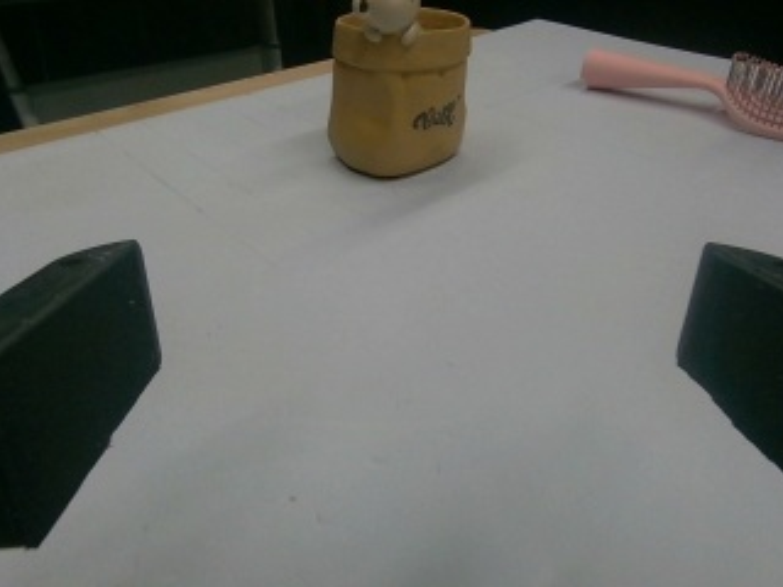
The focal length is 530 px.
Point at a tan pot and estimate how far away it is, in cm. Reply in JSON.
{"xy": [397, 101], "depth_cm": 28.1}
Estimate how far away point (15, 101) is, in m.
1.349
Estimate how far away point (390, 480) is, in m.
0.155
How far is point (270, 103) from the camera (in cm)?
41.0
